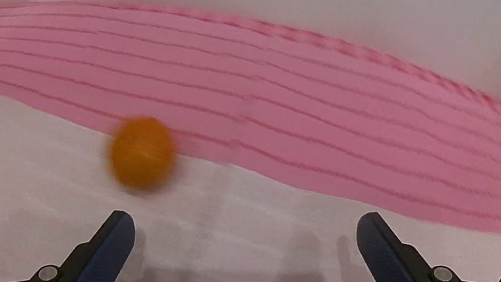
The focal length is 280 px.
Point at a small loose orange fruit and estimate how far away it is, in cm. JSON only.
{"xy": [142, 159], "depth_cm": 12.7}
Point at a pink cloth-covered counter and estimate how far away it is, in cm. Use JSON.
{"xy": [290, 80], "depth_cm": 19.4}
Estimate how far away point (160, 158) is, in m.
0.13
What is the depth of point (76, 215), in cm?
12.4
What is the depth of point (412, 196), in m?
0.15
